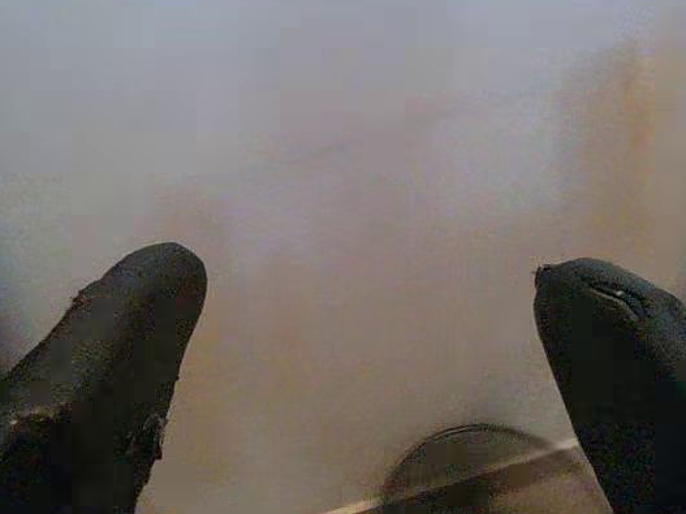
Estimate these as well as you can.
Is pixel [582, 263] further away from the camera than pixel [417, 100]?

No.

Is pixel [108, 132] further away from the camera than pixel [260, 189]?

No.

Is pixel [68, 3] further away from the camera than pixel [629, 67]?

No.

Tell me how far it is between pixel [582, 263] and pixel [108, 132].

Around 11.5 inches, point to point.

